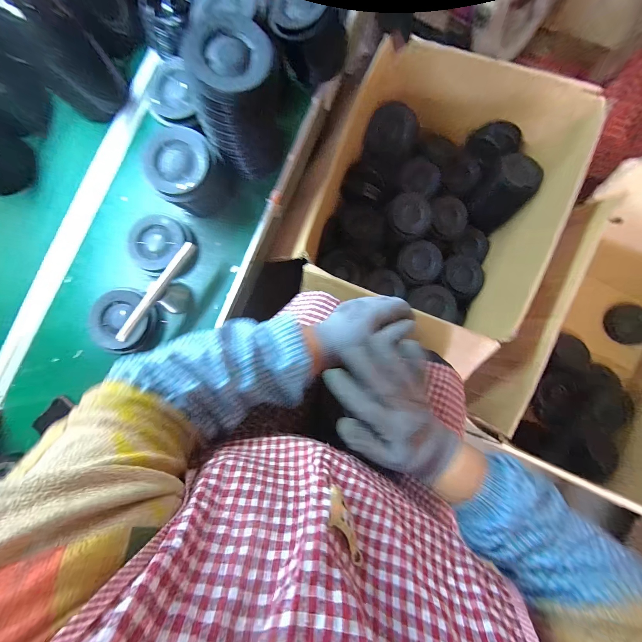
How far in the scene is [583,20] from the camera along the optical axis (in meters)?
1.032

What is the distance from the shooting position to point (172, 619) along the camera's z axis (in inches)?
5.47

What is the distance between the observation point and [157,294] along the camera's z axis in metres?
0.466

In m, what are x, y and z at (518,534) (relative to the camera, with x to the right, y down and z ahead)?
(0.181, 0.195, 0.246)

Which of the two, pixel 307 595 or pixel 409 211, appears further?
pixel 409 211

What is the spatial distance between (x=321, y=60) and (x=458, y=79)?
1.222 ft

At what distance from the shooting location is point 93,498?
162 mm

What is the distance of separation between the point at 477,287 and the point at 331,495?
2.432 ft

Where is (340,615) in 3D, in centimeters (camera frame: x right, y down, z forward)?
(1.1, 16.0, 14.6)

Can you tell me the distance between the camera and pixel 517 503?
25.5cm

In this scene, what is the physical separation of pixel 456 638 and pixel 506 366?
56.7 centimetres

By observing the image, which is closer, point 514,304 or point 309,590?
point 309,590

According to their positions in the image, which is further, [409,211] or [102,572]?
[409,211]

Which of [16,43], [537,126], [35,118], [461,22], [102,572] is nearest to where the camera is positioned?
[102,572]

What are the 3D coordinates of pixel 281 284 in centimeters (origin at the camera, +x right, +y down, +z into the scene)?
(-10.6, -9.6, 71.9)

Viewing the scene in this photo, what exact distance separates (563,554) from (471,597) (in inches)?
4.22

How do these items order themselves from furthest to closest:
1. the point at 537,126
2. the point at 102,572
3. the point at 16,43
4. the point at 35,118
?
the point at 537,126 → the point at 35,118 → the point at 16,43 → the point at 102,572

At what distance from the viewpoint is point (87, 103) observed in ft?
1.922

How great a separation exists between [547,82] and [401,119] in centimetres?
31.6

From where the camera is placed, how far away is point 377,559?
20.6 cm

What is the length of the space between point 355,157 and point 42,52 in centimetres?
64.6

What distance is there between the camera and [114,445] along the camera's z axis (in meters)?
0.202

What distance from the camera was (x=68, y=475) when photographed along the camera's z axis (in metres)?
0.170
